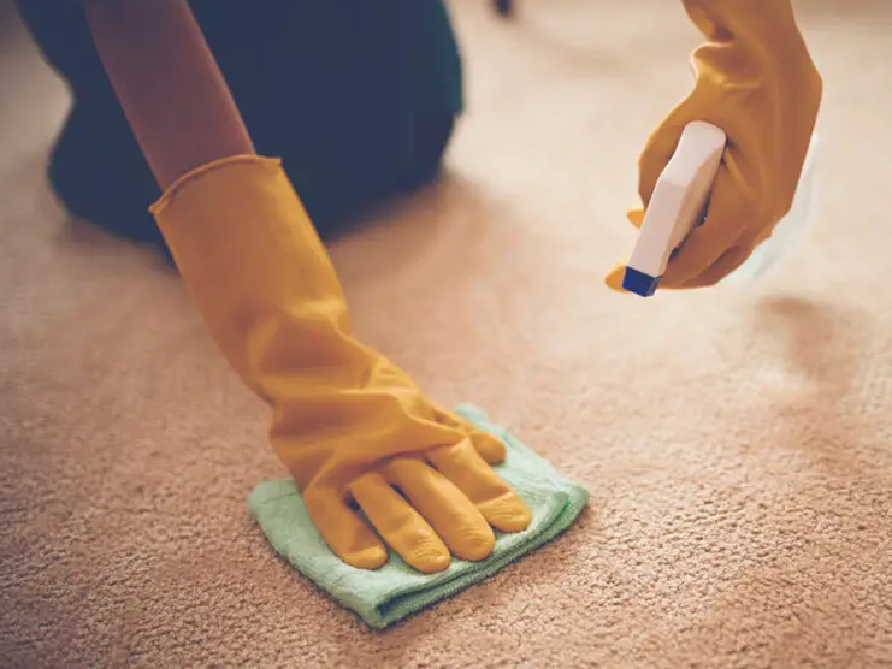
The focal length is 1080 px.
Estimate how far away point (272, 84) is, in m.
0.847
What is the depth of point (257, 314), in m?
0.621
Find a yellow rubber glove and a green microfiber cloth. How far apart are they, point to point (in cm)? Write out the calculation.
Yellow rubber glove: pixel (329, 378), depth: about 63.4 cm
Green microfiber cloth: pixel (397, 575), depth: about 58.6 cm
Difference in the image plane: about 11.6 cm
Depth difference = 63.4 - 58.6 = 4.8 cm
Total distance = sqrt(difference in the image plane^2 + depth difference^2) = sqrt(11.6^2 + 4.8^2) = 12.6 cm
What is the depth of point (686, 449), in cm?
67.2
